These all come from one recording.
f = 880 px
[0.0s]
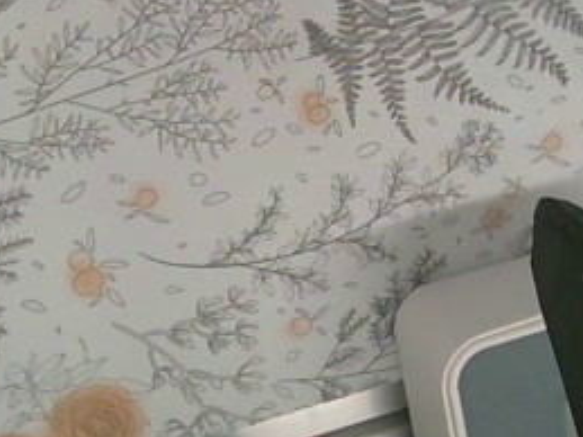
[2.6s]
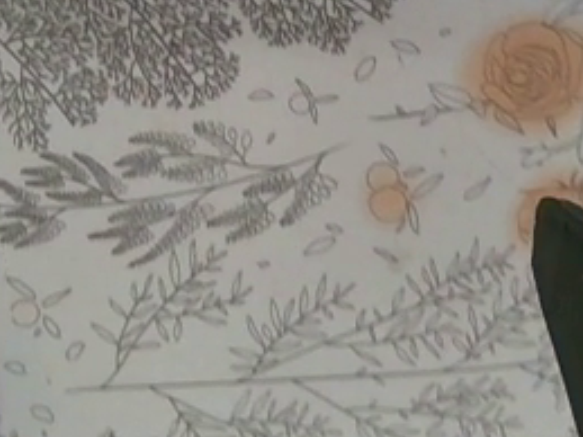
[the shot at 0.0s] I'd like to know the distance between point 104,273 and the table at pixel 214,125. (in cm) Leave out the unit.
7.7
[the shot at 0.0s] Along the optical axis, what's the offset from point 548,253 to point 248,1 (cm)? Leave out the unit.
19.8
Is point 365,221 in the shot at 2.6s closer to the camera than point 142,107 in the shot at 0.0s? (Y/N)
Y
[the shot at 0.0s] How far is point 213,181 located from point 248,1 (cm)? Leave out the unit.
7.6
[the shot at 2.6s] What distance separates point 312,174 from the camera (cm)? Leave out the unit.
24.6
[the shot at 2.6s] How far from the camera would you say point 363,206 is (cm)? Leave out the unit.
24.7
